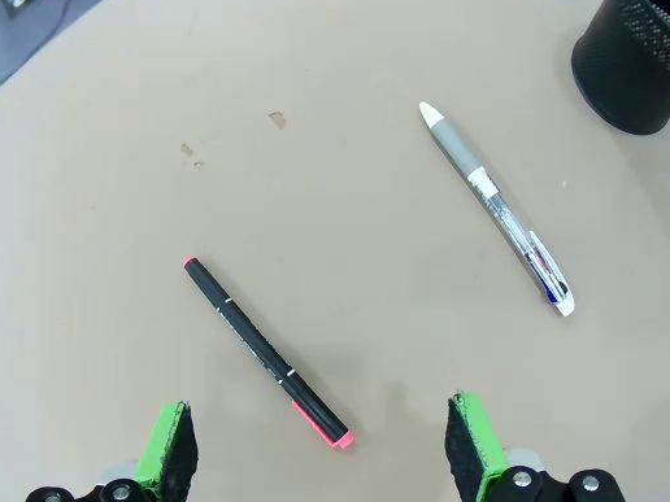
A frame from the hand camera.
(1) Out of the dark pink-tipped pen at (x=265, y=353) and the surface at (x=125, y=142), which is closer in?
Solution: dark pink-tipped pen at (x=265, y=353)
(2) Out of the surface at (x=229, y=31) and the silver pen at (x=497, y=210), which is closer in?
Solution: silver pen at (x=497, y=210)
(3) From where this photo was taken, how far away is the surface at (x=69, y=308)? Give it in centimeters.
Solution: 26.1
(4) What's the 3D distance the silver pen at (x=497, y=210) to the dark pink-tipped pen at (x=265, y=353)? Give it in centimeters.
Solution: 14.5
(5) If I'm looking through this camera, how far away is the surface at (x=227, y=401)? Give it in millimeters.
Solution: 244
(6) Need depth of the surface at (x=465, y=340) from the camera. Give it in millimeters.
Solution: 239
